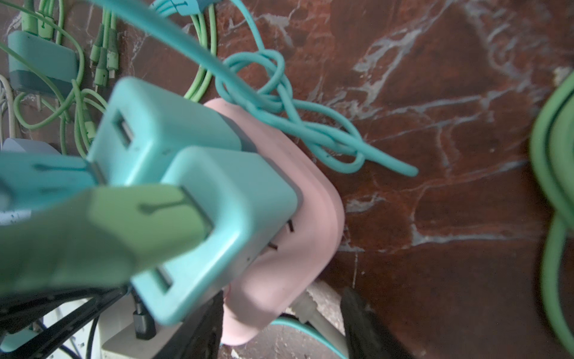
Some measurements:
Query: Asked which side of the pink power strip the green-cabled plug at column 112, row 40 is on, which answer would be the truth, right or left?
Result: Left
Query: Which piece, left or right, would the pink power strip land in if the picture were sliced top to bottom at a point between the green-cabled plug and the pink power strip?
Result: Right
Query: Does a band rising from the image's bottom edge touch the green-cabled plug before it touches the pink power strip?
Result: No
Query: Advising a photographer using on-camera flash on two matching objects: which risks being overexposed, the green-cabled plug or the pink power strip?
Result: The pink power strip
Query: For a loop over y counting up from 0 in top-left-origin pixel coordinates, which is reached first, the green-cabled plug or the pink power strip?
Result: The green-cabled plug
